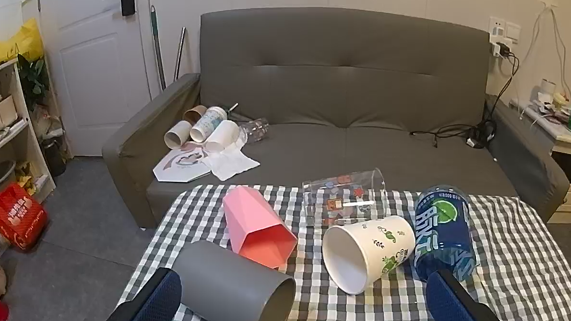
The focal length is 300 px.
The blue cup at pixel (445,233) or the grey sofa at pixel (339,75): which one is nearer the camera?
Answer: blue cup
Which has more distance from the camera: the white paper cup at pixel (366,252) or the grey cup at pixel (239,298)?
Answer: white paper cup
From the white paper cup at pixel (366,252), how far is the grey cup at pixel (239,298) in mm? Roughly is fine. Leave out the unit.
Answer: 118
